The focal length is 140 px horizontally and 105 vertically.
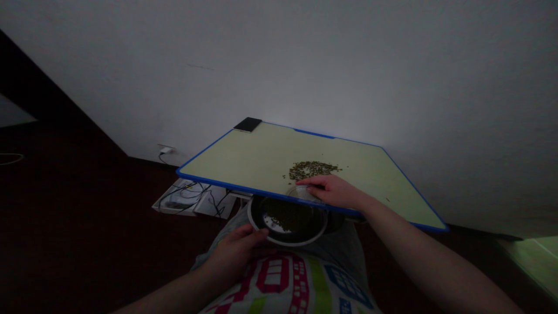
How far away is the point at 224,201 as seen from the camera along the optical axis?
0.718m

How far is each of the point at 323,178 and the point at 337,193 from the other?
0.044m

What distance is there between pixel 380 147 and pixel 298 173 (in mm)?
453

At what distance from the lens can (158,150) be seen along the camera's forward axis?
91.8 centimetres

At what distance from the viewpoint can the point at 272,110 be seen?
600mm

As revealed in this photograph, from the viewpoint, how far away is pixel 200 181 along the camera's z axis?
31.3 centimetres

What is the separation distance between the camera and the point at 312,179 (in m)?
0.289

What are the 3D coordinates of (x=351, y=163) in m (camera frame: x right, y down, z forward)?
(0.232, 0.024, 0.465)

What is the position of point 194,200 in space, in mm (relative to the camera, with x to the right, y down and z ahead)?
(-541, 345, 857)

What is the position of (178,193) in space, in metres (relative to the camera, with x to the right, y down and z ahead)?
(-0.653, 0.296, 0.877)

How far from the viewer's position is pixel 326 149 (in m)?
0.511

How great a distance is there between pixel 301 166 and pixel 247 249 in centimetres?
26.9

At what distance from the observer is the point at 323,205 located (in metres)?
0.309

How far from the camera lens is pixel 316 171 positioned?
0.399 meters

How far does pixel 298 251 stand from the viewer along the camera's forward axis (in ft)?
0.910

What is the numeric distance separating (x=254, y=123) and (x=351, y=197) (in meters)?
0.505

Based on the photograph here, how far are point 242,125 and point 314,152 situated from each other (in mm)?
312
